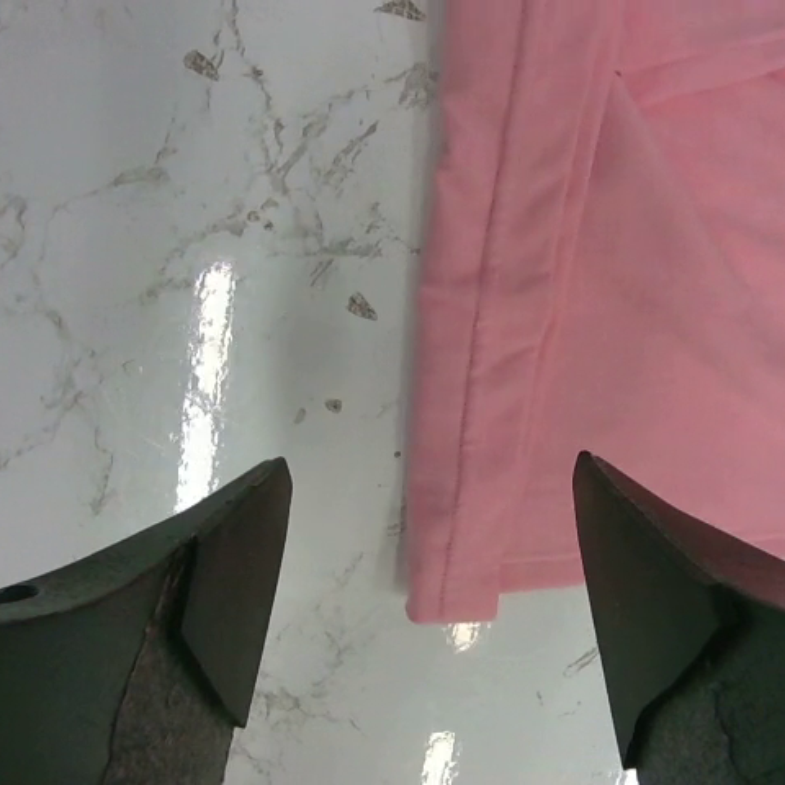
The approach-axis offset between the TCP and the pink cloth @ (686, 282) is 9.2 centimeters.
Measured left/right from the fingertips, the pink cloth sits 8.9 centimeters right.
